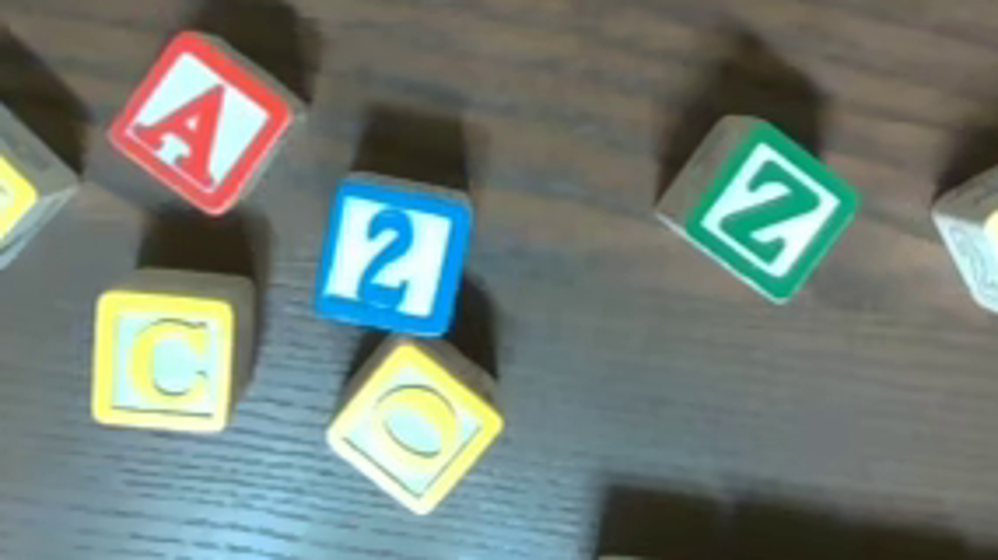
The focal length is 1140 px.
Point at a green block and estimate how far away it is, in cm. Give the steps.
Pixel: (761, 208)
Opposite edges: (694, 155), (825, 254)
Apparent size = √((825 - 694)² + (254 - 155)²) = 164 px
Actual size ≈ 3.6 cm
Depth = focal length · actual size / apparent size = 1140 · 3.6 / 164 = 25.0 cm
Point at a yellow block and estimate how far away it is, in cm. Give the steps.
Pixel: (162, 365)
Opposite edges: (96, 355), (236, 365)
Apparent size = √((236 - 96)² + (365 - 355)²) = 140 px
Actual size ≈ 3.0 cm
Depth = focal length · actual size / apparent size = 1140 · 3.0 / 140 = 24.4 cm
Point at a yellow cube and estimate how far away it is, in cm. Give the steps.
Pixel: (421, 421)
Opposite edges: (358, 372), (474, 463)
Apparent size = √((474 - 358)² + (463 - 372)²) = 147 px
Actual size ≈ 3.3 cm
Depth = focal length · actual size / apparent size = 1140 · 3.3 / 147 = 25.6 cm
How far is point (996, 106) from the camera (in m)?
0.28
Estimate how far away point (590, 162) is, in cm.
27.5
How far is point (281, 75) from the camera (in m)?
0.27
